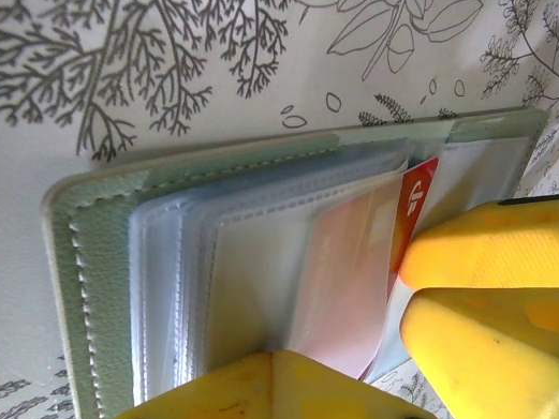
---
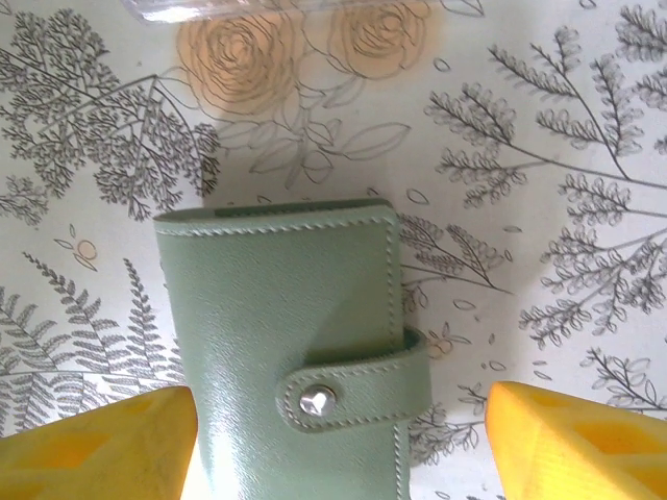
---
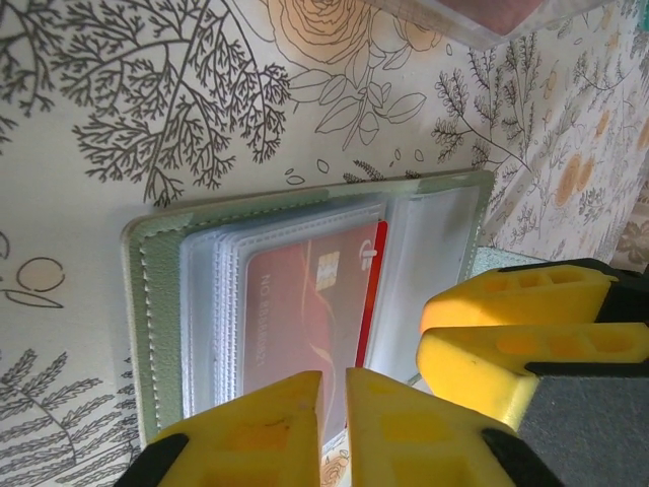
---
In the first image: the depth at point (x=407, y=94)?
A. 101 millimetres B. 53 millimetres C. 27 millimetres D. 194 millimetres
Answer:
A
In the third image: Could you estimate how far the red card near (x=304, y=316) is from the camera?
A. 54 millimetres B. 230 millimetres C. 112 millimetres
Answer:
C
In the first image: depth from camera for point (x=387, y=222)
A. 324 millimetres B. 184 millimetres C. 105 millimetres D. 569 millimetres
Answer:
C
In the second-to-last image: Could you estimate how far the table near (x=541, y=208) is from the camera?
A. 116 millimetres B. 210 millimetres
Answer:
A
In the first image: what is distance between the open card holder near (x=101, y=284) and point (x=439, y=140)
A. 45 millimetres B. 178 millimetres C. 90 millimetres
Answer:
C
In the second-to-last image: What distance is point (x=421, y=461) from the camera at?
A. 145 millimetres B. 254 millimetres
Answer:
A
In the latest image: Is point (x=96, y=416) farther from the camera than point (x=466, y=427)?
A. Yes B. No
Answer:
A
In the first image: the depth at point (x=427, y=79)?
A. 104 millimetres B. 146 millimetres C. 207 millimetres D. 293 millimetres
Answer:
A
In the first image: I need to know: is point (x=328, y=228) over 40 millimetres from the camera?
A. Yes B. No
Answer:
A
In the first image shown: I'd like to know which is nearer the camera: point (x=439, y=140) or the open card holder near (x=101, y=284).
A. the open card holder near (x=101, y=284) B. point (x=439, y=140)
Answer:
A
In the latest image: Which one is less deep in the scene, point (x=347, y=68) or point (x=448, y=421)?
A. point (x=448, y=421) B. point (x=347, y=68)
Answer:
A
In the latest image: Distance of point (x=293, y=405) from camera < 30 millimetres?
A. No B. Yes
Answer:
A
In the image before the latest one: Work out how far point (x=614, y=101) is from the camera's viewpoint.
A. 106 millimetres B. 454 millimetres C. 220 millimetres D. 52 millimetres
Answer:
A
